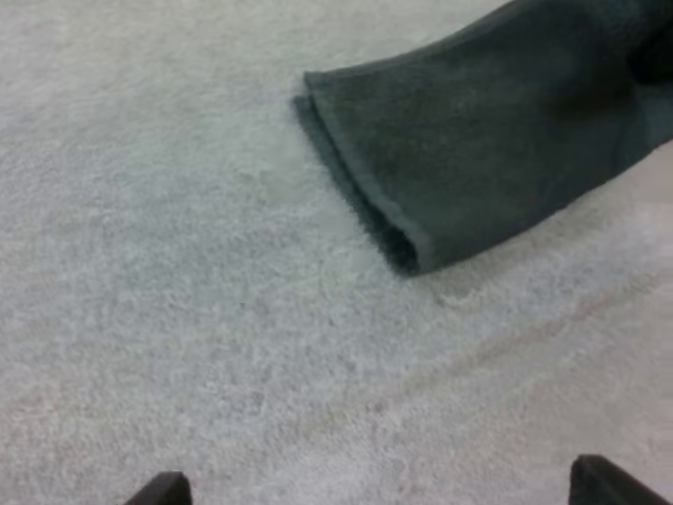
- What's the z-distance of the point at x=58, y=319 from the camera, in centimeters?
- Maybe 26.3 centimeters.
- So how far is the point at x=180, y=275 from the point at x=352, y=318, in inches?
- Roughly 3.3 inches in a straight line.
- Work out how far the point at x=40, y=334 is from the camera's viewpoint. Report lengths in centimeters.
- I'd say 25.8 centimeters.
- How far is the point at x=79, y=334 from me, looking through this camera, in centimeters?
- I'd estimate 26.4 centimeters.
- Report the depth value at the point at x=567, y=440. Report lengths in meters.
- Its depth is about 0.342 meters.
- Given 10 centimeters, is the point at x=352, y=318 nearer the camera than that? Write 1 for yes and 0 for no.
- 0
